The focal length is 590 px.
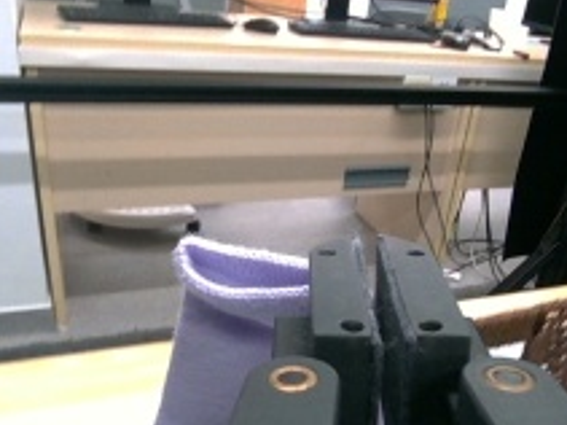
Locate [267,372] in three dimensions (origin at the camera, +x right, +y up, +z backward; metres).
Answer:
(-0.002, -0.020, -0.070)

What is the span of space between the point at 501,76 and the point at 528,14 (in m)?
0.973

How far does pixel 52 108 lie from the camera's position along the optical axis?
137.0 cm

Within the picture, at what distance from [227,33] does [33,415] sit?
1286 mm

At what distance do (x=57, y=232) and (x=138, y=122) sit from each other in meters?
0.347

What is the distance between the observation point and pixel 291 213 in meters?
2.351

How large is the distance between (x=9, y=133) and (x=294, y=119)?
68.9cm

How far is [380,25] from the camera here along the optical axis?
1907 mm

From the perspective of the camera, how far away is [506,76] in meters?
1.665

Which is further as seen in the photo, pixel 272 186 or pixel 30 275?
pixel 272 186

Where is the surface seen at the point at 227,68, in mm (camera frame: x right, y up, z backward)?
(-129, 330, -1383)

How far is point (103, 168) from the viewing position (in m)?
1.469

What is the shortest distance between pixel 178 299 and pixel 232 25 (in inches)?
31.29

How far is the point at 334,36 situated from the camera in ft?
5.649

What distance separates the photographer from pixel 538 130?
164.9 centimetres

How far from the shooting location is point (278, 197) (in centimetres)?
166.6

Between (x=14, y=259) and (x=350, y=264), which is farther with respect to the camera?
(x=14, y=259)

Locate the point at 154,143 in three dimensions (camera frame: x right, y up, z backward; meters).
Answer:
(-0.320, 0.169, -1.487)

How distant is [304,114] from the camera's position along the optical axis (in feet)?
5.206

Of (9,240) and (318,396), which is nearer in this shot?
(318,396)

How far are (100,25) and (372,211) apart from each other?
3.953 feet

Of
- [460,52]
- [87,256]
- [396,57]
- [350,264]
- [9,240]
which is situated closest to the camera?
[350,264]

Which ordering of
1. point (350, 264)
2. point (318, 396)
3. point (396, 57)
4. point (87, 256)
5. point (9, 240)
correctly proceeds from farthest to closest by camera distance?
point (87, 256)
point (396, 57)
point (9, 240)
point (350, 264)
point (318, 396)
